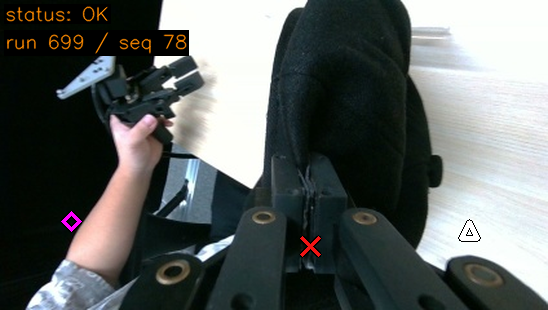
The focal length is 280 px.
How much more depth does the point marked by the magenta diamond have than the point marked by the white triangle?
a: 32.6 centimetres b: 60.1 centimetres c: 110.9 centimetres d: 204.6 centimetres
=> c
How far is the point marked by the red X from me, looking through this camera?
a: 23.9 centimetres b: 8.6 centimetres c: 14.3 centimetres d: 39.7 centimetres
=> b
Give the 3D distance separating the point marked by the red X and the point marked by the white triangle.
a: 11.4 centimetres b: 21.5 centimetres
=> b
